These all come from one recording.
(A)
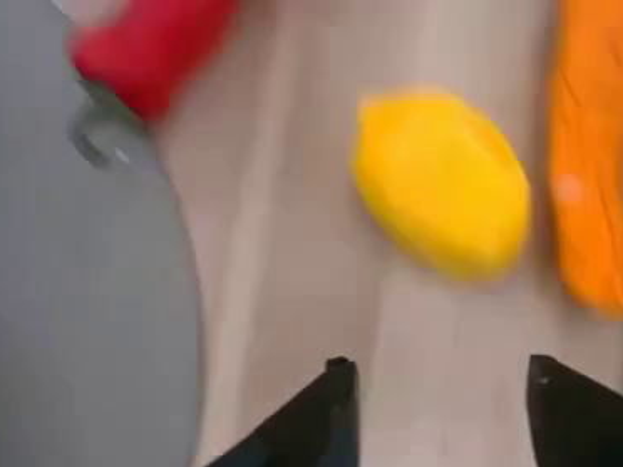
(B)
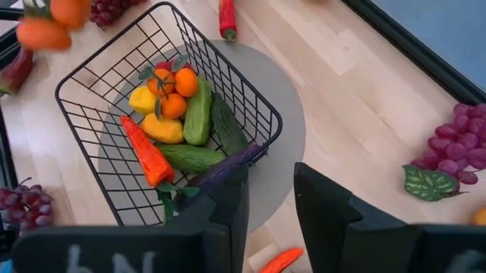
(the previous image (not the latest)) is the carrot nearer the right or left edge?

right

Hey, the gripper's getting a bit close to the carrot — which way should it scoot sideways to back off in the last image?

right

